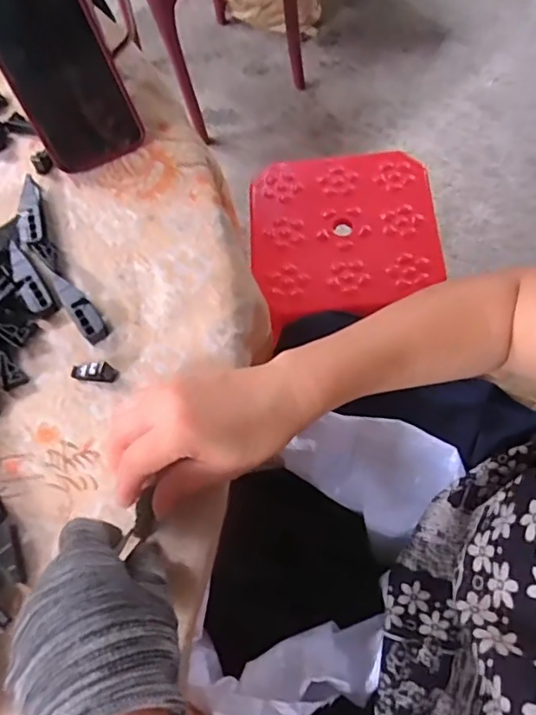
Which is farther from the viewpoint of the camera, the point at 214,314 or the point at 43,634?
the point at 214,314

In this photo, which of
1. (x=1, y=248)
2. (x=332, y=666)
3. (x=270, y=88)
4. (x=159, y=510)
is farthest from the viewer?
(x=270, y=88)

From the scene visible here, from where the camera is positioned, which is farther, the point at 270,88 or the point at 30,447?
the point at 270,88

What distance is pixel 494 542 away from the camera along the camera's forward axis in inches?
12.66

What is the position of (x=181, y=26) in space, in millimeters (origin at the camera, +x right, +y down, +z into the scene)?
(-226, -875, 1462)

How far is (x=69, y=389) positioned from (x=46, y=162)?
0.19m

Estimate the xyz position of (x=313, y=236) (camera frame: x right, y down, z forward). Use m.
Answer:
(0.068, -0.175, 0.789)

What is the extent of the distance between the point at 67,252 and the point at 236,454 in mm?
223

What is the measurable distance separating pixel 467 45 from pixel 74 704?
5.384ft

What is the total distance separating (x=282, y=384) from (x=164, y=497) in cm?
9.9

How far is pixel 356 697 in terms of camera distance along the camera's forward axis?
0.47 meters

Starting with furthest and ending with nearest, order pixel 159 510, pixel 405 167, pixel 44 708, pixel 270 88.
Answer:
pixel 270 88
pixel 405 167
pixel 159 510
pixel 44 708

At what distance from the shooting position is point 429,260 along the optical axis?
0.74 m

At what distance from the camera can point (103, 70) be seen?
16.68 inches

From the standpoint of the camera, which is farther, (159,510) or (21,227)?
(21,227)

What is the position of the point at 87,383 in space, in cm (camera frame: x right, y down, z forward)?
(-12.4, 1.8, 38.9)

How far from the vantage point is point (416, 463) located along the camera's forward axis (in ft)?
1.74

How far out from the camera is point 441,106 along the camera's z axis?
4.404ft

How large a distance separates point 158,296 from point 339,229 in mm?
434

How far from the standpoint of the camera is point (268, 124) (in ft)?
4.56

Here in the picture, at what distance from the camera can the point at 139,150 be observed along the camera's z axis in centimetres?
46.0

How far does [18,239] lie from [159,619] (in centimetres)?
29.9

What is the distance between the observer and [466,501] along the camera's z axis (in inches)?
17.74
